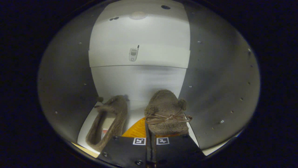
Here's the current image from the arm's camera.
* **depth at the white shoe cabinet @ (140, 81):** 0.252 m
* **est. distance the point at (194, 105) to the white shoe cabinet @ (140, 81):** 0.186 m
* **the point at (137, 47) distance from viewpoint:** 0.193 m
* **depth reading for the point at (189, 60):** 0.197 m
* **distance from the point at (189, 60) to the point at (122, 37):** 0.220 m
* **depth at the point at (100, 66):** 0.215 m
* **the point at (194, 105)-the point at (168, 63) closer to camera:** the point at (194, 105)
